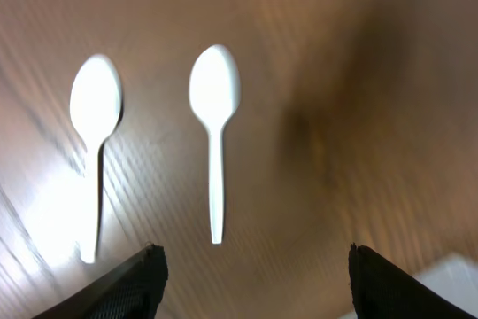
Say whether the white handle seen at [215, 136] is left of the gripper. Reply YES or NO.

YES

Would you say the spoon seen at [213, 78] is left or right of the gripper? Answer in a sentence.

To grasp the spoon seen at [213, 78], the jaws have to slide left.

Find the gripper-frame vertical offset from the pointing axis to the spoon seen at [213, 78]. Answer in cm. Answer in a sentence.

The up/down offset of the spoon seen at [213, 78] from the tool axis, in the gripper's frame, is 2.8cm up.

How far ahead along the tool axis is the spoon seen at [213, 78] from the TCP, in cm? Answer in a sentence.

The remaining forward travel before the fingers are even with the spoon seen at [213, 78] is 17.4cm.

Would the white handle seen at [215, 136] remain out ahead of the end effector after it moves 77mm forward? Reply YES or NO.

YES

